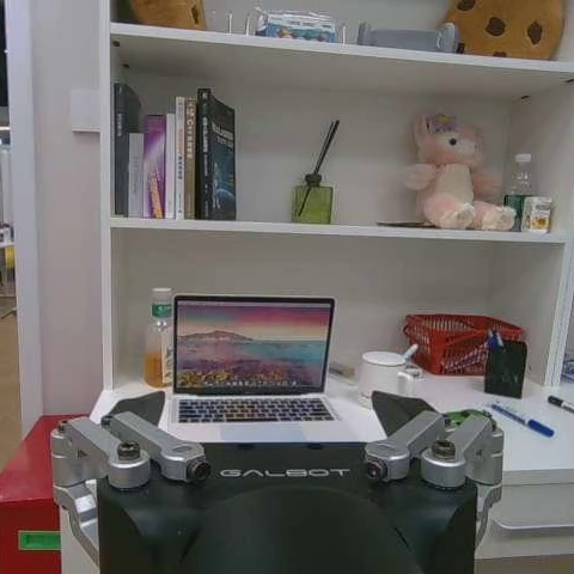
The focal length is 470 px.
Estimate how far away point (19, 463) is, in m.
0.914
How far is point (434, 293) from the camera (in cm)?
124.8
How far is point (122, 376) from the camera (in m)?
1.031
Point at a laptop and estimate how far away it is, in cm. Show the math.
Location: (250, 353)
Edge pixels: (175, 368), (327, 368)
Apparent size = 327 - 175 = 152 px
Real size: about 29.4 cm
Depth = focal length * real size / apparent size = 470 * 29.4 / 152 = 90.9 cm
